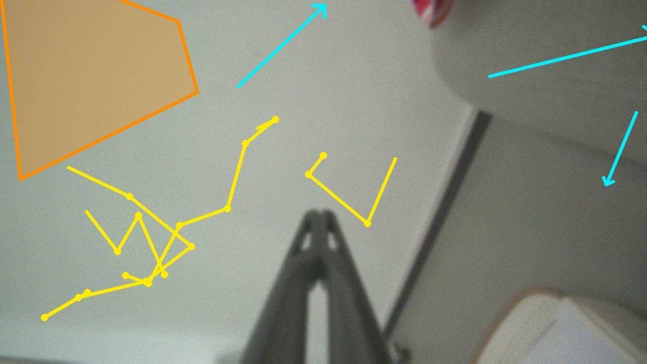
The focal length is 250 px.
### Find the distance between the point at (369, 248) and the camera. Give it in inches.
31.8 inches

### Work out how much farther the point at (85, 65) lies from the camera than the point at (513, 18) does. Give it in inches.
12.1 inches

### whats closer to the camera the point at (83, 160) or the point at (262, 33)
The point at (262, 33)

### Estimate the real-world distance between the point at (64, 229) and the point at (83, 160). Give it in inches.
10.1 inches

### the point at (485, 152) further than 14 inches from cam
Yes

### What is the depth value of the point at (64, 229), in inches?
26.9 inches

